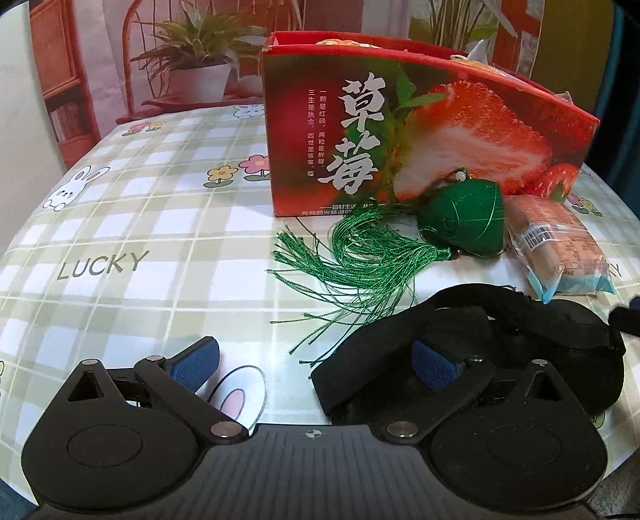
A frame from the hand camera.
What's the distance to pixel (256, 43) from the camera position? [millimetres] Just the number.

460

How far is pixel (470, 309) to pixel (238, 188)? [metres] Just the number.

0.214

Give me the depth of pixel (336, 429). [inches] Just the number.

2.4

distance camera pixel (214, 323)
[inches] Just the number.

6.6

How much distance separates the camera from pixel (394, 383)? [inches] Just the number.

5.2

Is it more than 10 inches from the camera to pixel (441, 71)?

No.

